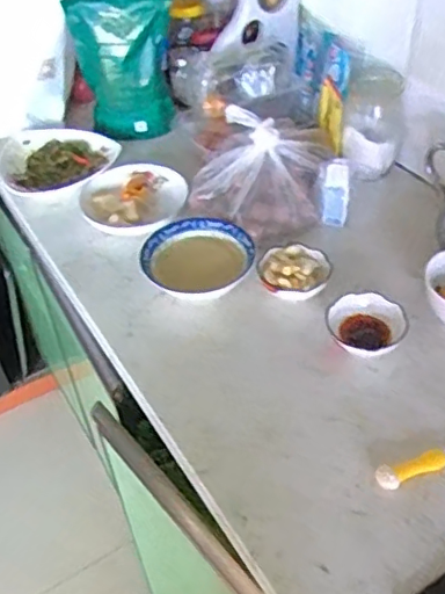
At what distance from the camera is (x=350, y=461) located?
0.693 meters

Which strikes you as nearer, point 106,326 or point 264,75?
point 106,326

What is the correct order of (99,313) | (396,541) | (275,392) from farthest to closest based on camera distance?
(99,313)
(275,392)
(396,541)

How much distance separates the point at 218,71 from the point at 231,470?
2.338ft

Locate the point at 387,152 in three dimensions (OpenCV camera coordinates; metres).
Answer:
(0.262, -0.229, 1.040)

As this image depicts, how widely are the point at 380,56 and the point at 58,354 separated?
1.067 meters

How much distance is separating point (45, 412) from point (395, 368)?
1.175 m

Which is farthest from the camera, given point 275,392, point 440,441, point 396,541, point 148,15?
point 148,15

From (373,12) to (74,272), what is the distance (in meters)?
0.614

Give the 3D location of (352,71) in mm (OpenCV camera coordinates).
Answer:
(205, -353, 1032)

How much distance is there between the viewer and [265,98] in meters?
1.078

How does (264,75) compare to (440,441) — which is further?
(264,75)

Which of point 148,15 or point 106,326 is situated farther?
point 148,15

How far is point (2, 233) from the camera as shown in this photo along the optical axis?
144.9 centimetres

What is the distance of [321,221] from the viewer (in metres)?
0.978

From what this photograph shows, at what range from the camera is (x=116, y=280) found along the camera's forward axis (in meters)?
0.924

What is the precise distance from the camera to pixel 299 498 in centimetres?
66.6

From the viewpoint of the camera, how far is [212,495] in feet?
2.220

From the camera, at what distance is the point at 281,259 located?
2.868 ft

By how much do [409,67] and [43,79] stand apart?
622 millimetres

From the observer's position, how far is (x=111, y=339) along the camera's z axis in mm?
838

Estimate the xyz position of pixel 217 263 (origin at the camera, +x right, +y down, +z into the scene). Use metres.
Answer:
(-0.007, -0.044, 0.882)

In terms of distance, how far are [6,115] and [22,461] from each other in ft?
3.098
